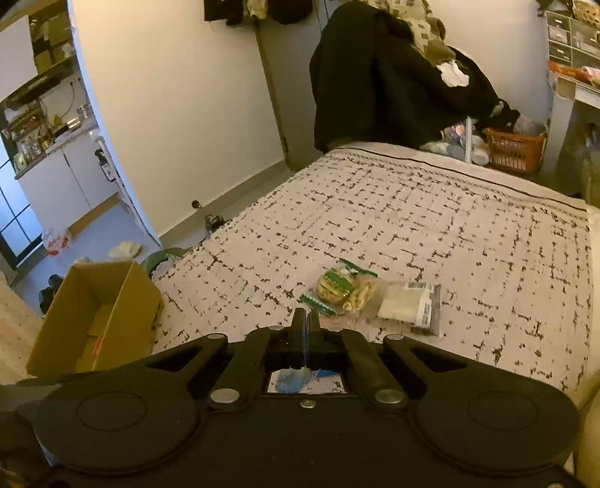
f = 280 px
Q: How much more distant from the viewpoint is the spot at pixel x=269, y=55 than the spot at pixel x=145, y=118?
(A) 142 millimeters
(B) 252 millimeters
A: (B) 252 millimeters
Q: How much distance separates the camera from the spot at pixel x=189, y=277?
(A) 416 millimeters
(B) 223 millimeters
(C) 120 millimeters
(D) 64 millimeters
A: (A) 416 millimeters
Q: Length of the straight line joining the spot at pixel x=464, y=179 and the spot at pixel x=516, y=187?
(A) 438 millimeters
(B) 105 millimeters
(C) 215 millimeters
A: (B) 105 millimeters
